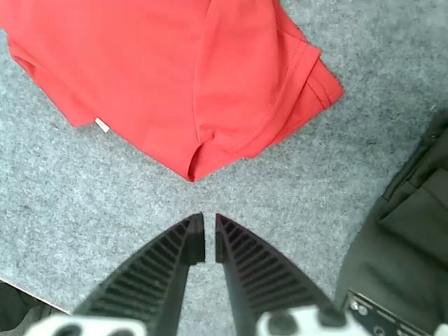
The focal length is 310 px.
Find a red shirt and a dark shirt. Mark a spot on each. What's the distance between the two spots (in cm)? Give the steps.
Red shirt: pixel (183, 78), depth: about 21.6 cm
Dark shirt: pixel (413, 239), depth: about 24.2 cm
Gap across the image: about 20.8 cm
Depth gap = 24.2 - 21.6 = 2.6 cm
Total distance = sqrt(gap across the image^2 + depth gap^2) = sqrt(20.8^2 + 2.6^2) = 21.0 cm
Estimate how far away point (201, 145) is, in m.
0.237
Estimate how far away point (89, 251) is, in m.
0.284
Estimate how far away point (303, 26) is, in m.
0.242
